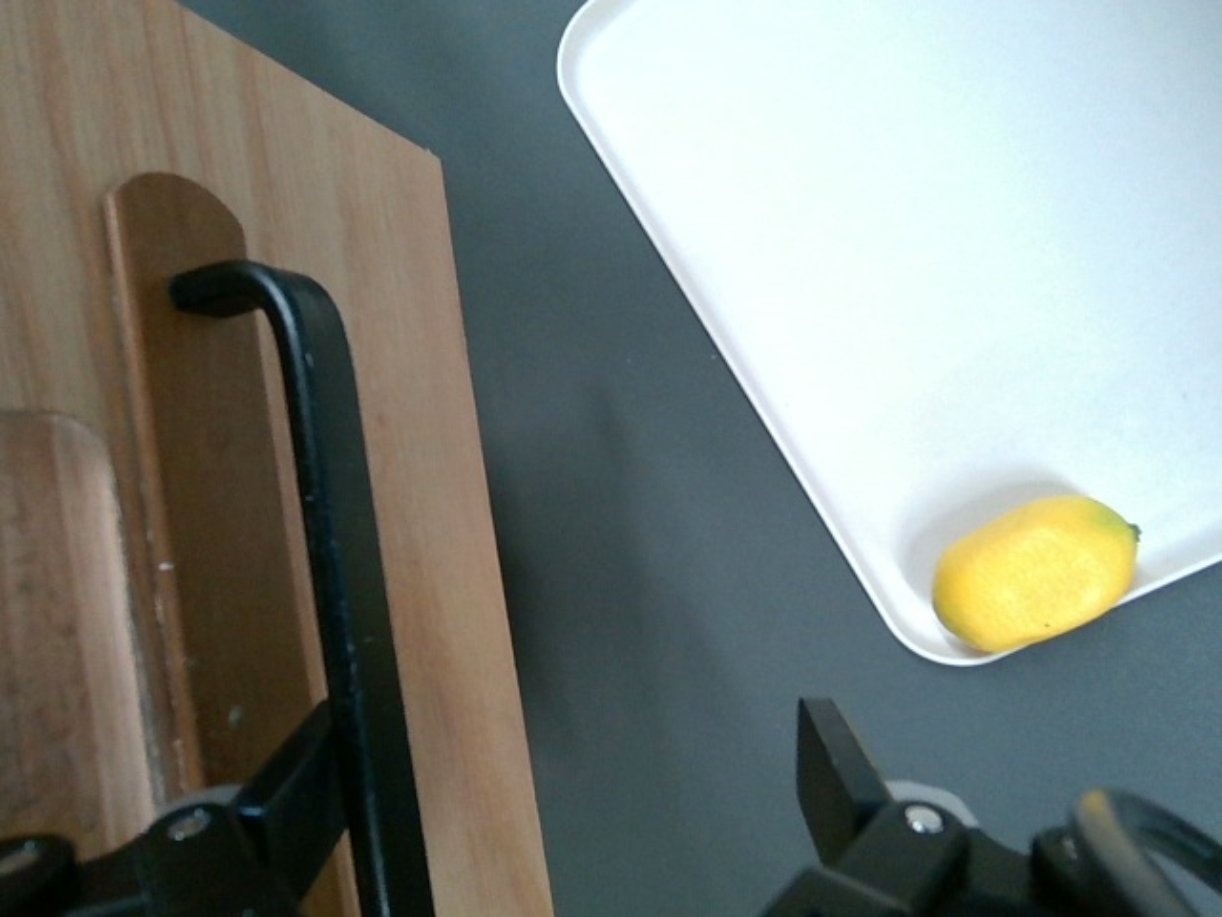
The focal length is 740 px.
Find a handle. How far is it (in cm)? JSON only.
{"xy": [231, 287], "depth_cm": 13.8}
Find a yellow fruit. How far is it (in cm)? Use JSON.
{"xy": [1051, 564], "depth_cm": 29.0}
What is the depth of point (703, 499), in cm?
39.0
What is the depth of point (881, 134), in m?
0.345
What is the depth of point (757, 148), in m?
0.366
